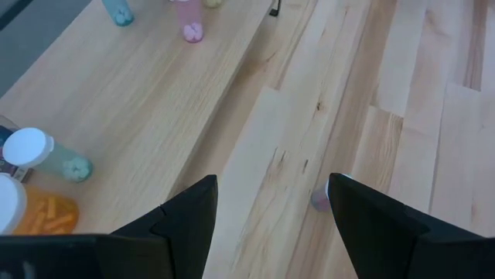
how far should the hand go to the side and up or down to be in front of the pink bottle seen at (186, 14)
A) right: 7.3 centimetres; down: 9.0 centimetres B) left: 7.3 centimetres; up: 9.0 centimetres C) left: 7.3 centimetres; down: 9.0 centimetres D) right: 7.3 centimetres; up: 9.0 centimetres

B

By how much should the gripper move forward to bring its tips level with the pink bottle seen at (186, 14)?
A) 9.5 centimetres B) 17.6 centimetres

B

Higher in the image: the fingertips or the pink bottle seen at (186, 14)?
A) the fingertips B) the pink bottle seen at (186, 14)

B

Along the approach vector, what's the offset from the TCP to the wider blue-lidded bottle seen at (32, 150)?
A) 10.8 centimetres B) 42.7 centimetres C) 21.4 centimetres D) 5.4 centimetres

D

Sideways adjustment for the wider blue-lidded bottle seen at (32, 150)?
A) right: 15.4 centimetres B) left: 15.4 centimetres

B

